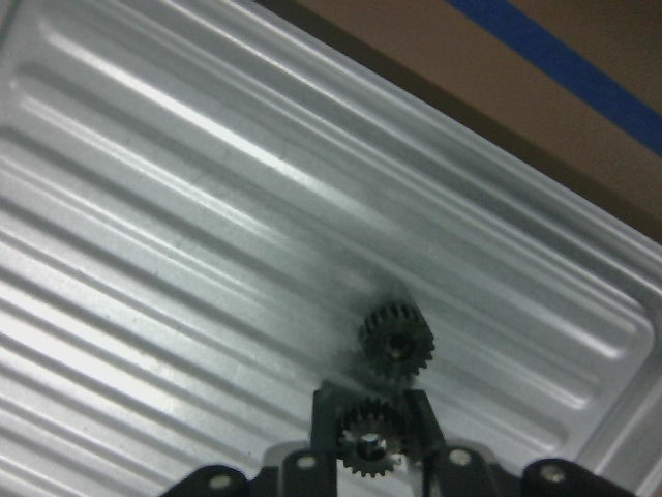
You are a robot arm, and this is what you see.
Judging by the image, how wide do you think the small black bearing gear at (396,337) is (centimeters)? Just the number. 2.0
